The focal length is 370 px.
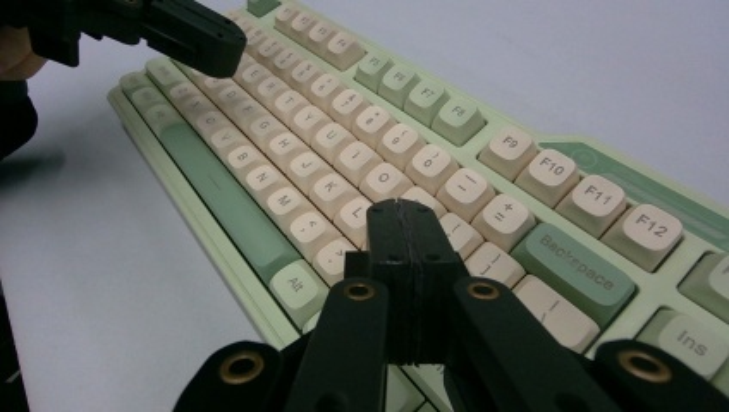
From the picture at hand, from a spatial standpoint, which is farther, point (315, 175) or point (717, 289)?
point (315, 175)

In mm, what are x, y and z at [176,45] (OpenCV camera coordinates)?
(-83, -72, 165)

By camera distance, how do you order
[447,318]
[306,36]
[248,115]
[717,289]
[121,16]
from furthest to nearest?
[306,36], [248,115], [121,16], [717,289], [447,318]

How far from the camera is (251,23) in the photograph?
0.803 feet

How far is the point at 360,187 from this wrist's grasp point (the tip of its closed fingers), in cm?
5.7

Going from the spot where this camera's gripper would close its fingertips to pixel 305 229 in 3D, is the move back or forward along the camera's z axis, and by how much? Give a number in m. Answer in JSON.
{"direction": "forward", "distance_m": 0.040}

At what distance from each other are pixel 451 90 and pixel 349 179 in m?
0.063

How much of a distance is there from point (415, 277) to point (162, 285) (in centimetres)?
15.4

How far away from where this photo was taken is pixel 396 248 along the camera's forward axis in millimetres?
77

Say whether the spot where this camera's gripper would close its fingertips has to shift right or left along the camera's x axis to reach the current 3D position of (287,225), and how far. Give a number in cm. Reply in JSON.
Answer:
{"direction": "left", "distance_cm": 4.0}

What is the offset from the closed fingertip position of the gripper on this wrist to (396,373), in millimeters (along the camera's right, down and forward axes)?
(1, 44, 4)

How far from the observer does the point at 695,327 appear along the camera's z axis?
10.9 centimetres

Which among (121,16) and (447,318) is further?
(121,16)

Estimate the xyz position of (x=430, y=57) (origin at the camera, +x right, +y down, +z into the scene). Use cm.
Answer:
(4.6, -10.1, 25.1)

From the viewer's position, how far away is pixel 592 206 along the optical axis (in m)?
0.131

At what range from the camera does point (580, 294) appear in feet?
0.390

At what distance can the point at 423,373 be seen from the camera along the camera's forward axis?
0.116 metres

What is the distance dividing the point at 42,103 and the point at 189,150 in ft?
0.618

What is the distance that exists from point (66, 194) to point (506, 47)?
293mm

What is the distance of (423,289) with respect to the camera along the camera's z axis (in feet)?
0.241

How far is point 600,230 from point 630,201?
0.047 ft

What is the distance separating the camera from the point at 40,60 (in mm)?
187

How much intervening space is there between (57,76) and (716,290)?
0.427 meters

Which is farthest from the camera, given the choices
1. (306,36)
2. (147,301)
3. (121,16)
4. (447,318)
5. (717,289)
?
(306,36)

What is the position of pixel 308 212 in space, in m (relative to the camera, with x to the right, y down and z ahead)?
(-0.023, 0.002, 0.159)

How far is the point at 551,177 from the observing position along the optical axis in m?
0.140
